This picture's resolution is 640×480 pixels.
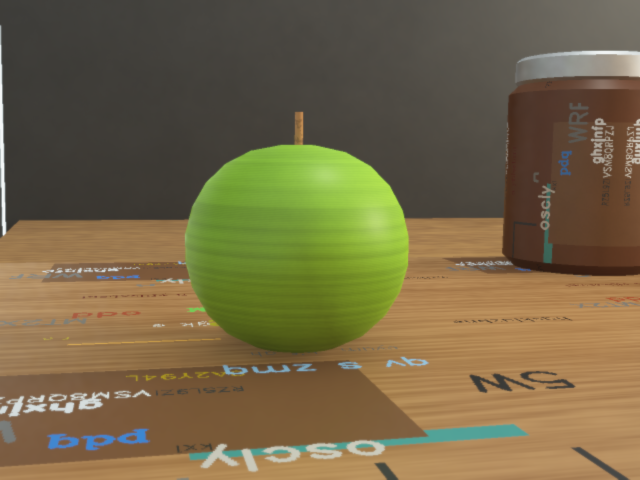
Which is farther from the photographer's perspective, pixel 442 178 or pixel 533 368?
pixel 442 178

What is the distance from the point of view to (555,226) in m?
0.42

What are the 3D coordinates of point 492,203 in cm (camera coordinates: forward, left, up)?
(86.7, -19.2, 4.1)

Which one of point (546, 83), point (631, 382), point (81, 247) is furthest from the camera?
point (81, 247)

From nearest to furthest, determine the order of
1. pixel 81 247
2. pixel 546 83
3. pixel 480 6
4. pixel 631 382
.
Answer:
pixel 631 382 → pixel 546 83 → pixel 81 247 → pixel 480 6

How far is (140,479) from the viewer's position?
146mm

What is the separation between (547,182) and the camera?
41.8 cm

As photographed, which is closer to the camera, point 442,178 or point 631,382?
point 631,382

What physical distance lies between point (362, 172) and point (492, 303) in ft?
0.42

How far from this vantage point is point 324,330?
0.22 metres

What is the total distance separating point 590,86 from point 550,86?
0.02 metres

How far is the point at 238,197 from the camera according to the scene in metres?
0.22

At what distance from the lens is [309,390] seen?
203mm

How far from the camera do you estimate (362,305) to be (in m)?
0.22

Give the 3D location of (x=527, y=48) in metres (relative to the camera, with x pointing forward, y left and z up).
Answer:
(0.859, -0.229, 0.211)

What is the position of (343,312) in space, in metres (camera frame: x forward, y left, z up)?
(0.219, -0.007, -0.020)

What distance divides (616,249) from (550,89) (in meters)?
0.09

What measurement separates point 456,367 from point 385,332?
4.8 cm

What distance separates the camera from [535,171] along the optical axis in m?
0.42

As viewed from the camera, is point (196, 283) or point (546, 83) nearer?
point (196, 283)

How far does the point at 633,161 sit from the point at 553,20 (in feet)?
1.67

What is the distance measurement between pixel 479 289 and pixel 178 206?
459 millimetres

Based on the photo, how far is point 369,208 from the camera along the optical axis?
22.0 centimetres
